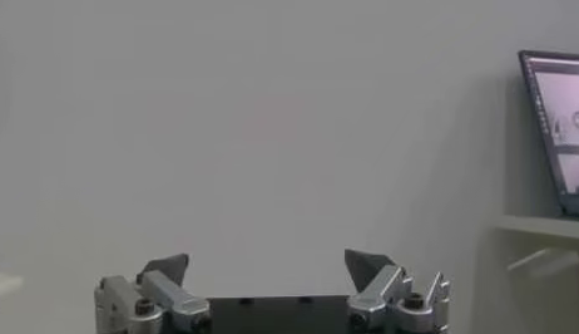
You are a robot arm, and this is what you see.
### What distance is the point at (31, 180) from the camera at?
From where the picture was taken, the point at (31, 180) is about 0.527 m away.

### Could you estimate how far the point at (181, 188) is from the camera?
The distance between the lens and the point at (181, 188) is 0.567 m.

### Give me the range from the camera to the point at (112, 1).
The distance between the camera and the point at (112, 1) comes out to 0.559 m.

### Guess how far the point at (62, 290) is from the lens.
The point at (62, 290) sits 0.529 m from the camera.

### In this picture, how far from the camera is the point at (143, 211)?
In camera coordinates, the point at (143, 211) has a depth of 0.555 m.

